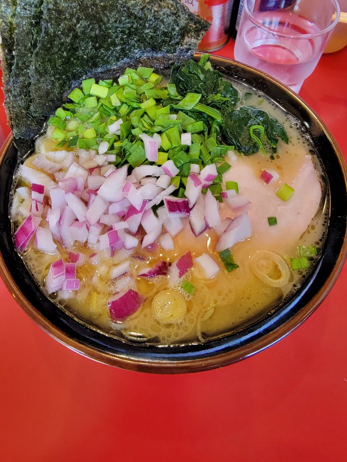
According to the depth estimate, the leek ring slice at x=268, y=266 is 0.211 metres from the camera.
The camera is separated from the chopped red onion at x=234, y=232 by 0.209 metres.
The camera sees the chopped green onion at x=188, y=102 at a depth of 0.235 metres.
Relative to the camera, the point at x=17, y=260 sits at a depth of 0.208 metres.
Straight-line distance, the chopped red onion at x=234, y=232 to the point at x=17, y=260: 0.114 metres.
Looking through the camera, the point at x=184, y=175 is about 0.222 metres away.
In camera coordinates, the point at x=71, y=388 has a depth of 0.212 metres.
